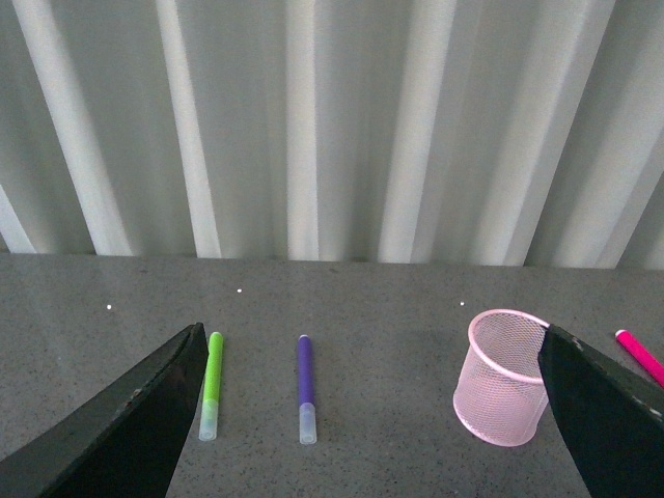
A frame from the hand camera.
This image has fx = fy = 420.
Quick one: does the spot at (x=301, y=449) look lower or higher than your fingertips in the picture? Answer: lower
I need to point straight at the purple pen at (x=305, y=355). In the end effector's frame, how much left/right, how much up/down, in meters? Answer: left 0.038 m, down 0.261 m
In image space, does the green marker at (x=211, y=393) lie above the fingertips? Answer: no
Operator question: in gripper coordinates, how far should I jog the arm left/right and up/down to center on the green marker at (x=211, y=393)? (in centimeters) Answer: left 13.0 cm, down 25.7 cm
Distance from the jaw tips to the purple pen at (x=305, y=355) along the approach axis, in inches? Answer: 10.6 in
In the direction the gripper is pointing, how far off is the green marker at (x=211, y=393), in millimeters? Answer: 210 mm
